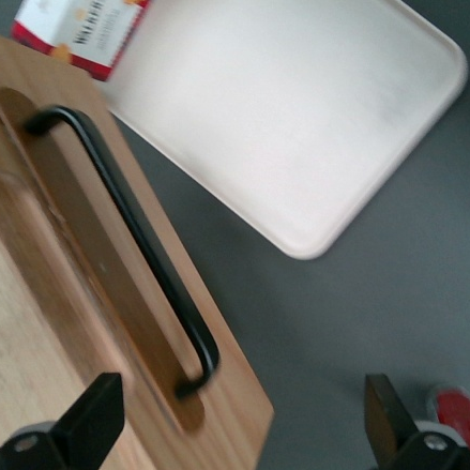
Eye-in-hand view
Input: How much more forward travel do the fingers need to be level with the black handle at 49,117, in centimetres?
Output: 5.9 centimetres along the approach axis.
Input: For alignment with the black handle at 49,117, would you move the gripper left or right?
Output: My answer: left.
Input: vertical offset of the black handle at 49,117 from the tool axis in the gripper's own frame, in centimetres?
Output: You'd move 10.7 centimetres up.
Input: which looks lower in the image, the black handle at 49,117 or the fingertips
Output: In the image, the fingertips appear lower than the black handle at 49,117.
